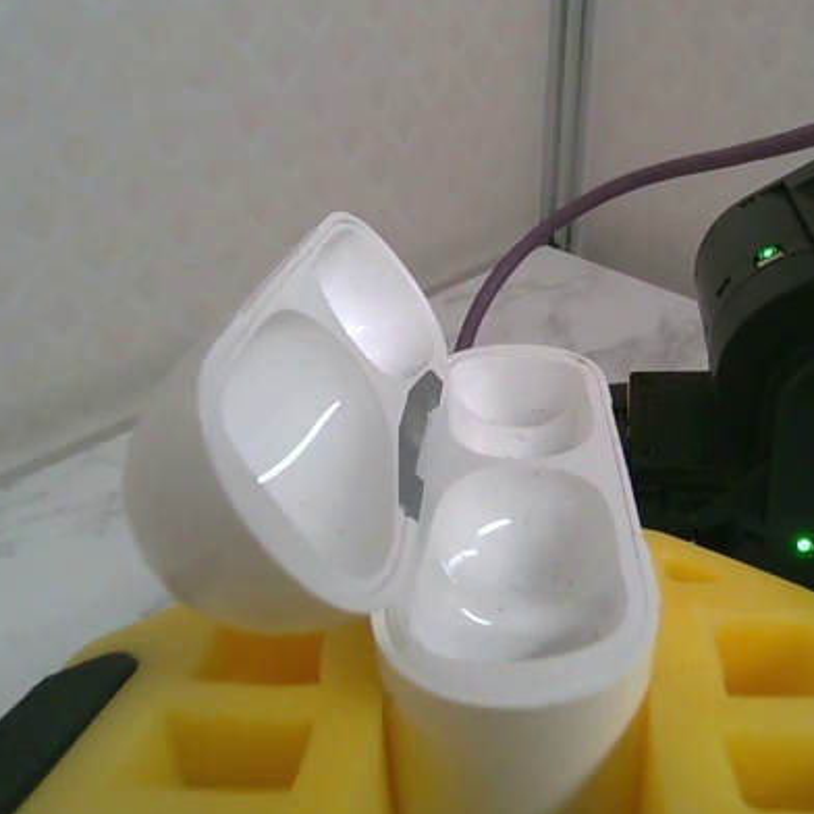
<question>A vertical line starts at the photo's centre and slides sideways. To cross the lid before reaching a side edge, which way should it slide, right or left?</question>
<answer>Left</answer>
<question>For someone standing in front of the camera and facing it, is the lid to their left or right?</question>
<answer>Right</answer>
